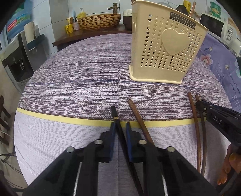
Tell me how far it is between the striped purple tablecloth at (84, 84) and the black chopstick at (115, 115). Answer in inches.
~3.8 inches.
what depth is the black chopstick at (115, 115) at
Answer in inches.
~5.4 inches.
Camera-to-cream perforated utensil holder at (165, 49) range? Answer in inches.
~4.9 inches.
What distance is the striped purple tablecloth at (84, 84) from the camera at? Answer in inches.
~7.0 inches.
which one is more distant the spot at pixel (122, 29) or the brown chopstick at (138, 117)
The spot at pixel (122, 29).
